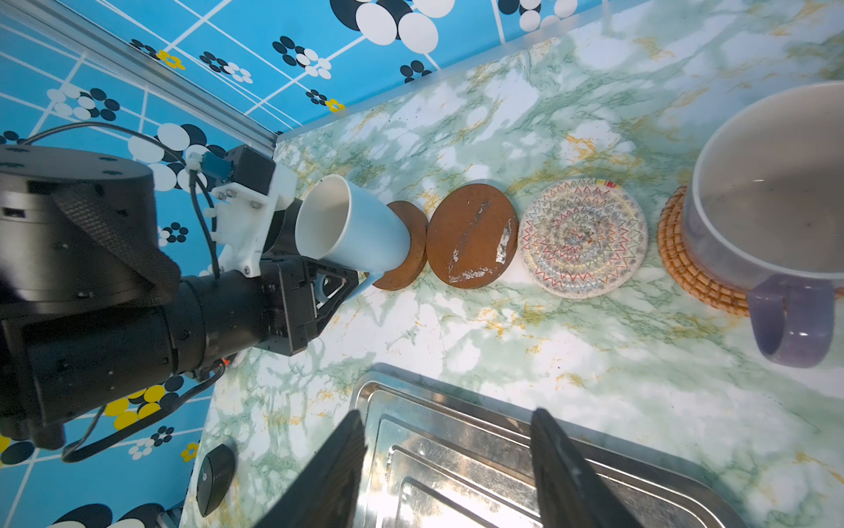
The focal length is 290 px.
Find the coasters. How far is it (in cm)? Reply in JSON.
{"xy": [471, 236], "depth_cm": 31.4}
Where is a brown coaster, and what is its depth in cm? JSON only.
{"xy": [416, 234], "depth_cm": 35.6}
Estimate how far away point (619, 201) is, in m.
0.250
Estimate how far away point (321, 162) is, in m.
0.529
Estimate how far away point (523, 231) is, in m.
0.289
